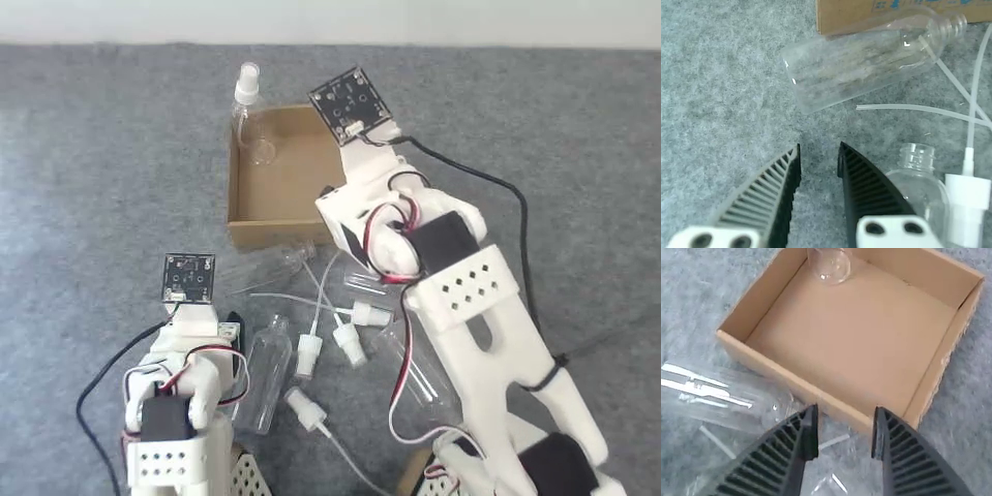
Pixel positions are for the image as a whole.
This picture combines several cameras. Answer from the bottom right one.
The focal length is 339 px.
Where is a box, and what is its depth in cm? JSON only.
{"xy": [859, 332], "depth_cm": 32.1}
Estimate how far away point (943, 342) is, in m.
0.313
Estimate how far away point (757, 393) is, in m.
0.287
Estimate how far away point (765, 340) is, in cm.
30.9
